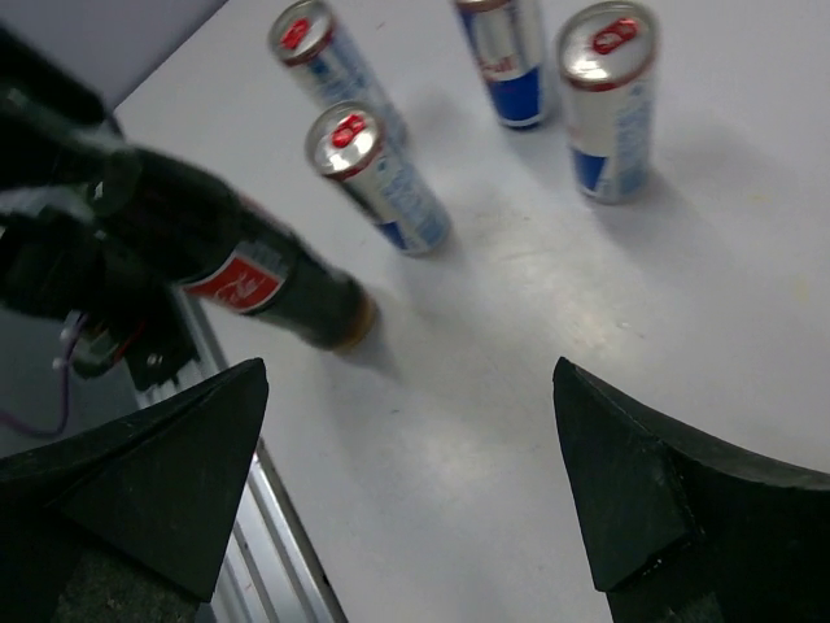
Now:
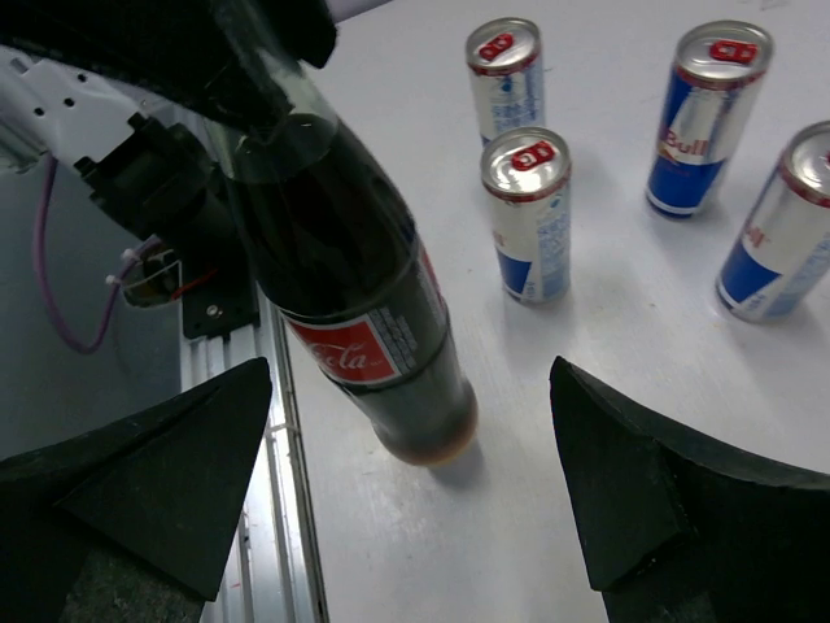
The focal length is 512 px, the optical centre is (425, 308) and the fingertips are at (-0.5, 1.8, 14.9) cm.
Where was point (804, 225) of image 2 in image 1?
[599, 110]
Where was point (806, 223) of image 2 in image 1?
[599, 108]
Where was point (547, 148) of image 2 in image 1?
[359, 118]
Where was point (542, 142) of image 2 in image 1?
[352, 114]
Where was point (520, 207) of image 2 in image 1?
[353, 180]
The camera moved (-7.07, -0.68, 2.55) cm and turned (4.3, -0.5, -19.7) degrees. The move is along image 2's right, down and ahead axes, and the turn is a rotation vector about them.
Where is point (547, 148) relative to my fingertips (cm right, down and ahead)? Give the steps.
Match in image 1: (359, 118)
Lens distortion: small
With the camera's turn undone = (359, 118) rotated by (-4.3, 0.5, 19.7) degrees = (425, 150)
Shift in x = 425 − 547 = -122 px
Pixels from centre = 425 − 425 = 0 px
Depth = (focal length × move right − pixels from centre × move ahead) / shift = (512 × (-7.07) − 0 × 2.55) / (-122) = (-3619.84 − 0) / (-122) = -3619.84 / (-122) = 29.7 cm
Right of the camera ≈ 7.2 cm
Down from the camera ≈ -9.4 cm
From the fingertips = (right, down, depth) − fingertips = (7.2, -9.4, 29.7) − (-0.5, 1.8, 14.9) = (7.7, -11.2, 14.8) cm
Would closing now pinch that exact spot? no
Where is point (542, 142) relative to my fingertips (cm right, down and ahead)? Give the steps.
Match in image 1: (352, 114)
Lens distortion: small
With the camera's turn undone = (352, 114) rotated by (-4.3, 0.5, 19.7) degrees = (420, 144)
Shift in x = 420 − 542 = -122 px
Pixels from centre = 420 − 425 = -5 px
Depth = (focal length × move right − pixels from centre × move ahead) / shift = (512 × (-7.07) − (-5) × 2.55) / (-122) = (-3619.84 − (-12.75)) / (-122) = -3607.09 / (-122) = 29.6 cm
Right of the camera = (x − centre x) × depth / focal length = (542 − 425) × 29.6 / 512 = 6.8 cm
Down from the camera = (y − centre y) × depth / focal length = (142 − 308) × 29.6 / 512 = -9.6 cm
From the fingertips = (right, down, depth) − fingertips = (6.8, -9.6, 29.6) − (-0.5, 1.8, 14.9) = (7.3, -11.4, 14.7) cm
Would closing now pinch that exact spot? no
